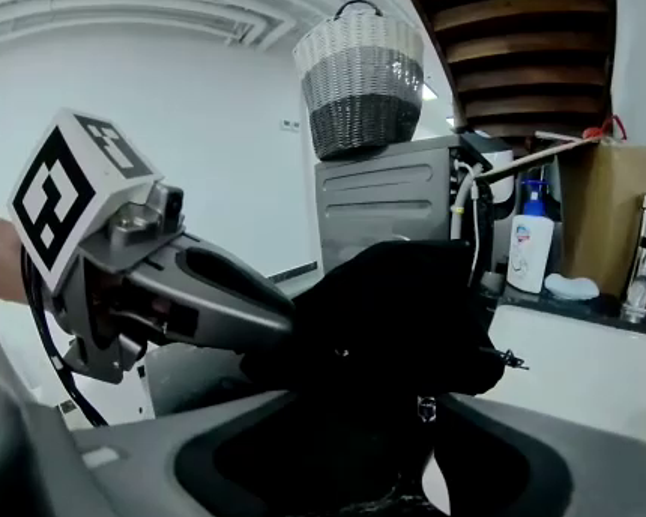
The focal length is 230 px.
**Which one is less deep in the scene, the spot at pixel (573,308) or the spot at pixel (544,108)? Answer in a sentence.**
From the camera's viewpoint, the closer of the spot at pixel (573,308) and the spot at pixel (544,108) is the spot at pixel (573,308).

**I need the actual distance from the spot at pixel (161,362) to the spot at pixel (406,152), not the on-screen one. Answer in a sentence.**
Taking depth into account, the spot at pixel (161,362) and the spot at pixel (406,152) are 65.9 cm apart.

**Judging from the image, how far is the spot at pixel (519,163) from the spot at pixel (194,167)? Answer in a sentence.**
Taking depth into account, the spot at pixel (519,163) and the spot at pixel (194,167) are 196.0 cm apart.

